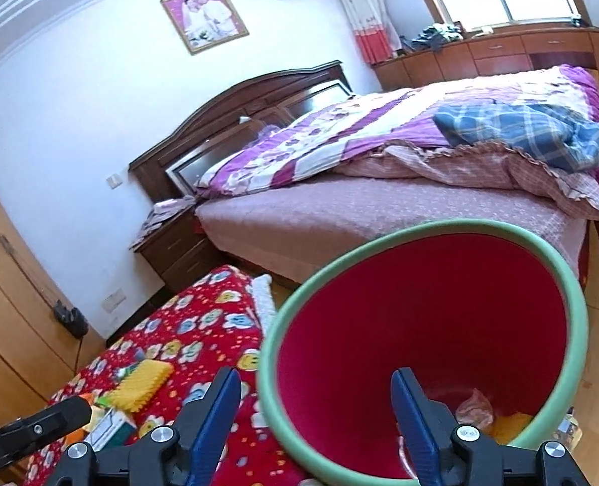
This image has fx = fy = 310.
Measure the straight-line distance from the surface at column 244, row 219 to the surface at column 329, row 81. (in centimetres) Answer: 208.8 cm
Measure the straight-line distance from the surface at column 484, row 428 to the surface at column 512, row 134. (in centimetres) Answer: 46.7 cm
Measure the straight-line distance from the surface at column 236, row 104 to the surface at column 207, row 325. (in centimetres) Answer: 225.6 cm
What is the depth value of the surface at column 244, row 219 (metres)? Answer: 1.253 m
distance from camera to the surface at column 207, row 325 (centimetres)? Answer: 37.5 cm
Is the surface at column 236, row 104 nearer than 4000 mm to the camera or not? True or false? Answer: true
